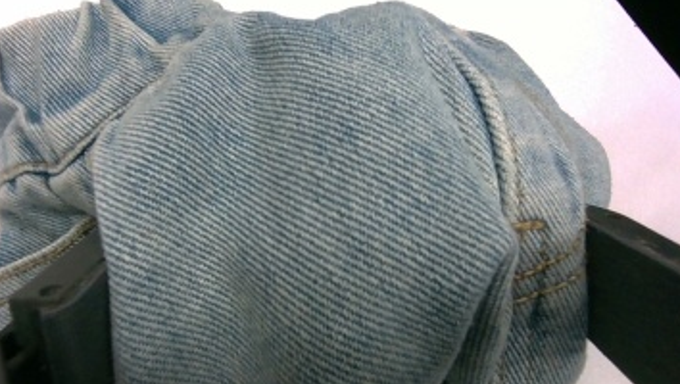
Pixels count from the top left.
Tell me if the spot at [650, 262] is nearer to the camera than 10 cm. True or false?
true
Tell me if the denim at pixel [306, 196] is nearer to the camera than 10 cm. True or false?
true
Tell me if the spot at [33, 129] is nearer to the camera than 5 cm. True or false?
false
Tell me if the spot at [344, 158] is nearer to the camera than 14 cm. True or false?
true
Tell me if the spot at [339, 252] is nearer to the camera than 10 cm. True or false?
true
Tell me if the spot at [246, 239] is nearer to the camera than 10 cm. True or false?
true
